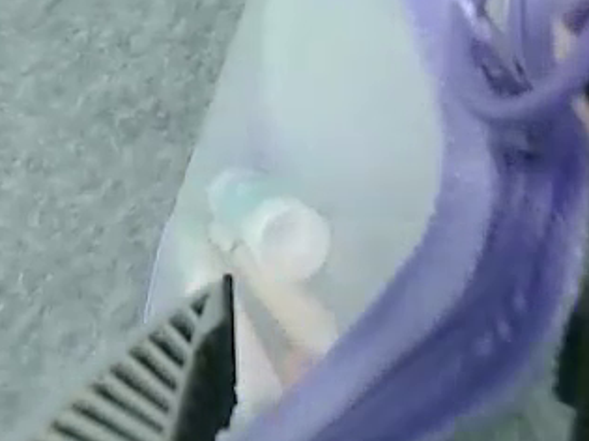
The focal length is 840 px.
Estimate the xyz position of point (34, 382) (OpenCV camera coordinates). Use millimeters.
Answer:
(-94, 58, 312)

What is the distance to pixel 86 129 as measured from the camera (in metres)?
0.384

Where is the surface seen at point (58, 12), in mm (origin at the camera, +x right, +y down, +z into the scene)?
(-126, -111, 445)

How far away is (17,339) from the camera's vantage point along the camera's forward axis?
32.6 cm

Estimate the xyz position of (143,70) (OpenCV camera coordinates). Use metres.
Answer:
(-0.072, -0.071, 0.398)

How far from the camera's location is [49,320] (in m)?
0.327

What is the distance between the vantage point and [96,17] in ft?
1.419

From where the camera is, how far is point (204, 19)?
0.405 meters

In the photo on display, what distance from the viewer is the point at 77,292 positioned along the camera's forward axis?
1.084ft

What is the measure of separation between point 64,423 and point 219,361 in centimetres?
2.6

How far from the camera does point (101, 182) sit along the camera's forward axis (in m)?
0.362

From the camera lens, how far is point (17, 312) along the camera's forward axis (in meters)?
0.334

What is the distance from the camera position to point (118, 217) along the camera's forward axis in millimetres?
347

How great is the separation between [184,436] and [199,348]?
13 millimetres

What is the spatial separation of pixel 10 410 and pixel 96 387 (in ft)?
0.758
